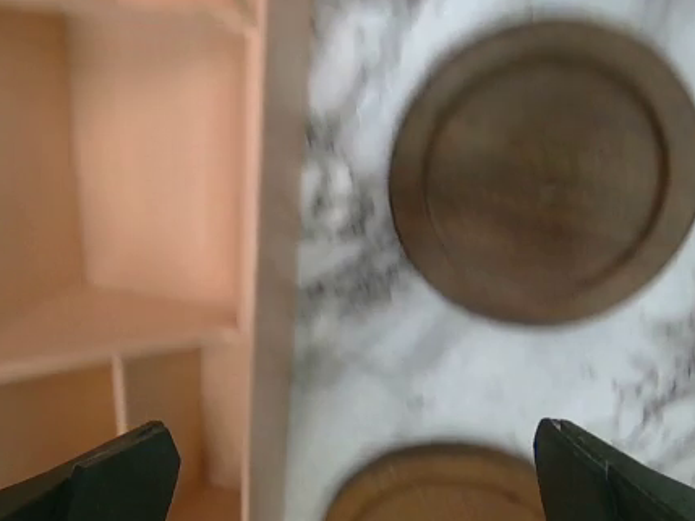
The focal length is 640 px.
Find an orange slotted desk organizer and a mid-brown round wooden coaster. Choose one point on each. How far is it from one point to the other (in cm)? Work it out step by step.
Orange slotted desk organizer: at (85, 122), depth ≈ 17.8 cm
Mid-brown round wooden coaster: at (550, 160), depth ≈ 18.3 cm
Difference across the image ≈ 13.3 cm
Depth difference = 18.3 - 17.8 = 0.5 cm
Distance = sqrt(difference across the image^2 + depth difference^2) = sqrt(13.3^2 + 0.5^2) = 13.3 cm
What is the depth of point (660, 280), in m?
0.195
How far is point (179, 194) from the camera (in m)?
0.183
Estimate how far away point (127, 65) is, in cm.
17.1
